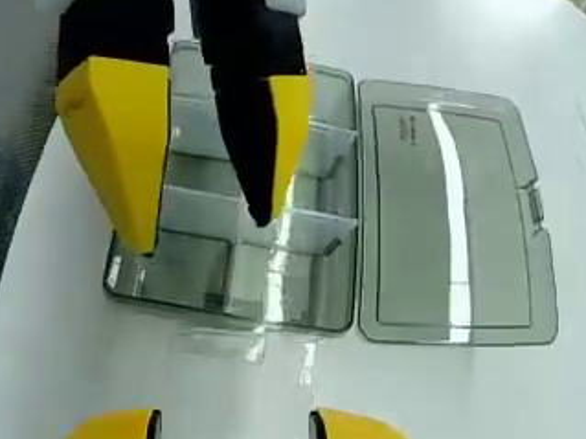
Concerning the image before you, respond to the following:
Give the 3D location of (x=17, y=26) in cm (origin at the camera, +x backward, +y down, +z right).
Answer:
(-21.3, -15.5, -20.1)

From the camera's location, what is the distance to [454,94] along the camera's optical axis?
9.59 inches

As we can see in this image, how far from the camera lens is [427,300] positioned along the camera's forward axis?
0.636 feet

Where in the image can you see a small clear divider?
(219, 340)

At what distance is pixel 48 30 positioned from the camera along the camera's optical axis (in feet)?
0.797

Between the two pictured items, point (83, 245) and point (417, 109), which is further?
point (417, 109)

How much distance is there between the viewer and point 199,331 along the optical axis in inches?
7.62

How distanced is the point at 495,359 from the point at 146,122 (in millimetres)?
270

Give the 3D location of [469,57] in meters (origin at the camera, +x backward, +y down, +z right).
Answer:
(-0.374, -0.178, 0.203)

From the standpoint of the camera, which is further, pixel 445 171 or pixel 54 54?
pixel 54 54

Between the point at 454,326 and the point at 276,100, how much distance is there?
5.78 inches

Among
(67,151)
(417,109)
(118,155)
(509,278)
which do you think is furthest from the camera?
(417,109)

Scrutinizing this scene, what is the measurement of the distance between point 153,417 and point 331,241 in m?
0.140

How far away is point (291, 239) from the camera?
21.8cm

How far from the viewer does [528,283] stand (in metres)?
0.191

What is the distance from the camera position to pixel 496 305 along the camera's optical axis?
7.46 inches

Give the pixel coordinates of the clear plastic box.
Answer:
(237, 225)

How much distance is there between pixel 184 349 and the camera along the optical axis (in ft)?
0.628

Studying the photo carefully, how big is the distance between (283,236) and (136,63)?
0.495 feet
